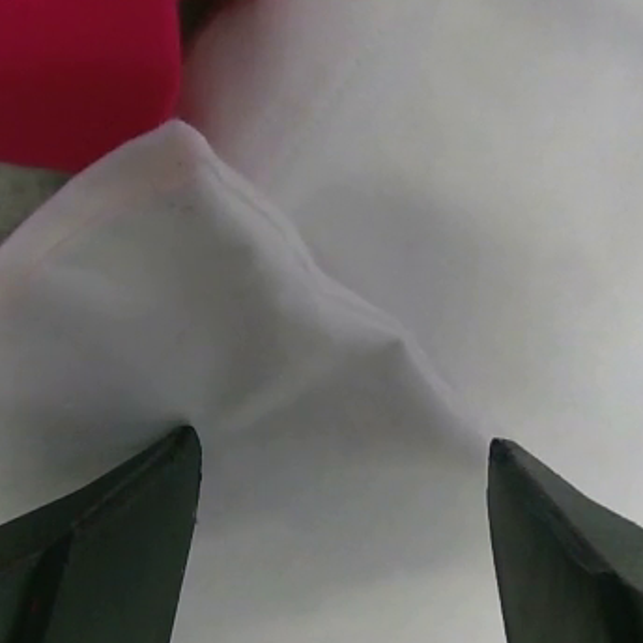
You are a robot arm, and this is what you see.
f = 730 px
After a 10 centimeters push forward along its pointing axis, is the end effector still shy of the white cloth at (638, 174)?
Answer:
No
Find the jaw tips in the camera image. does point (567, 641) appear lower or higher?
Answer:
Lower
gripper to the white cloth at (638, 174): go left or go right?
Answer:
right
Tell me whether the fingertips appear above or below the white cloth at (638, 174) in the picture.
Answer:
Below
